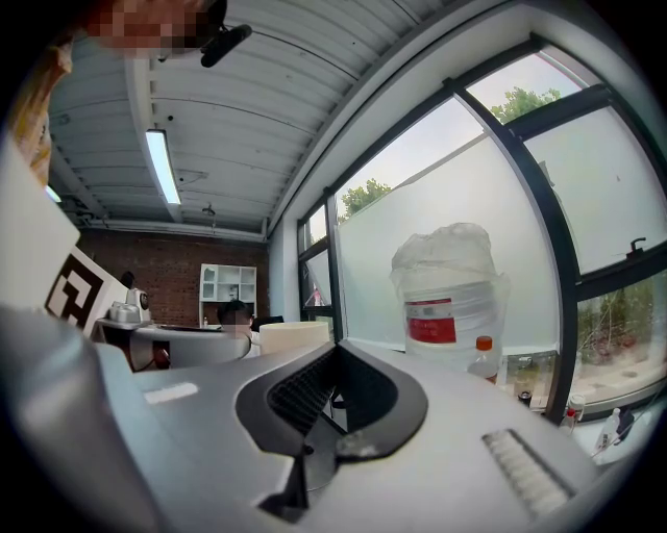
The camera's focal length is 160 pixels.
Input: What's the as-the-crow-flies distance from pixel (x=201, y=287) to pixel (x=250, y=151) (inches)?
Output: Roughly 89.6 in in a straight line.
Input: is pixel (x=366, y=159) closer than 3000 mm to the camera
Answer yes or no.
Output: Yes
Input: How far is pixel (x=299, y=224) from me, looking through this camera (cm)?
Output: 260.0 cm or so.
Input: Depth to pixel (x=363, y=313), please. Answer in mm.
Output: The depth is 1364 mm.
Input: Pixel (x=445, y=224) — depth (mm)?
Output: Somewhere near 810 mm.
